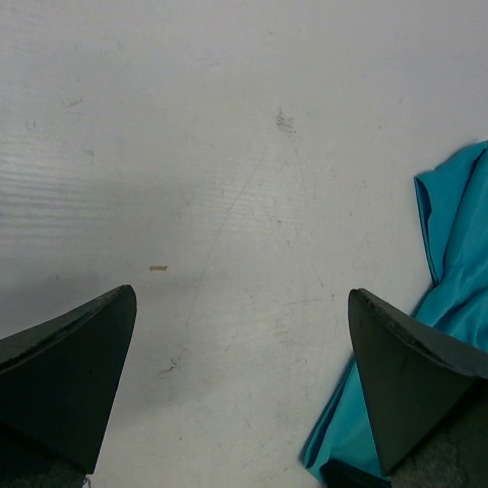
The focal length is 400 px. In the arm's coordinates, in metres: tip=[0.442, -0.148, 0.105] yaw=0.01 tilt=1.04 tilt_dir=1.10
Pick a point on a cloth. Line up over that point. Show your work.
Cloth: at (483, 300)
Where the gripper would land: (149, 277)
Offset right in the image ≈ 0.372 m
Offset up in the image ≈ -0.041 m
Image right, in the arm's axes = (cos(yaw), sin(yaw)) = (cos(0.01), sin(0.01)) = (1.000, 0.010)
Image up, in the arm's axes = (-sin(yaw), cos(yaw)) = (-0.010, 1.000)
Move = offset right × image right + offset up × image up = 0.372 × (1.000, 0.010) + (-0.041) × (-0.010, 1.000) = (0.372, -0.037) m
Goal = tip + move = (0.442, -0.148) + (0.372, -0.037) = (0.814, -0.185) m
Length of the move = √(0.372² + (-0.037)²) = 0.374 m
Lined up before moving (within 0.02 m)? 0.374 ≥ 0.02, so no
